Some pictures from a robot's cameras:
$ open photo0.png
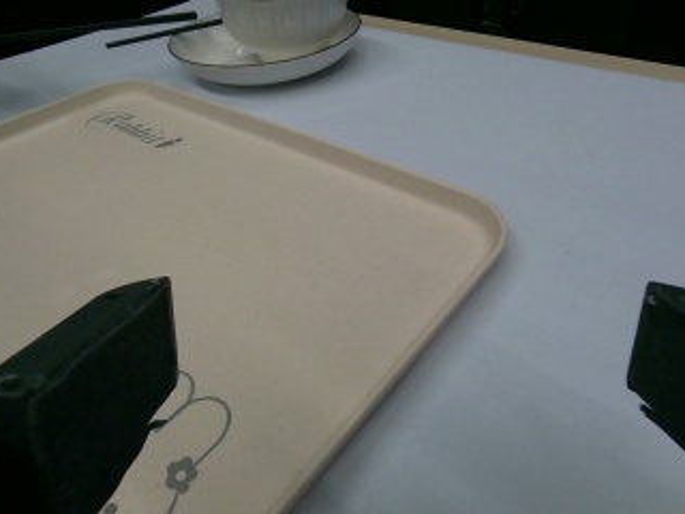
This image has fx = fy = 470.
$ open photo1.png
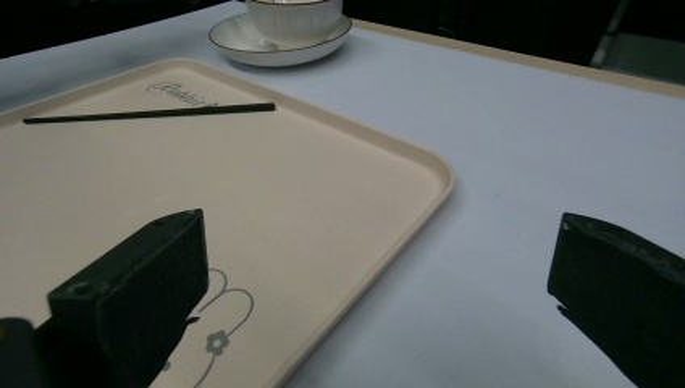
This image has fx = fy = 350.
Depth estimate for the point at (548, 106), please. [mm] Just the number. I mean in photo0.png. 340
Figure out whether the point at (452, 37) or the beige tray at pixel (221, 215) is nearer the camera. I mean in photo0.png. beige tray at pixel (221, 215)
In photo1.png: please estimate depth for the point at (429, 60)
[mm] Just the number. 416
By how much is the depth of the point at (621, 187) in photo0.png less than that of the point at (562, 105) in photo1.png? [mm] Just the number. 66
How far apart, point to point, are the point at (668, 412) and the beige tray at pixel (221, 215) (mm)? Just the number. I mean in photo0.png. 237
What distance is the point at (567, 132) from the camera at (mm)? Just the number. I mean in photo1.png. 299
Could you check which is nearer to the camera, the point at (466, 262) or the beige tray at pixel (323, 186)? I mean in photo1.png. point at (466, 262)
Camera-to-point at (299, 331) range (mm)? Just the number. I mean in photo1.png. 174
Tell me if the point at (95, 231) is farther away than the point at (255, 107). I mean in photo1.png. No.
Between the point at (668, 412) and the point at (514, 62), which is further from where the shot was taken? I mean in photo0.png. point at (514, 62)
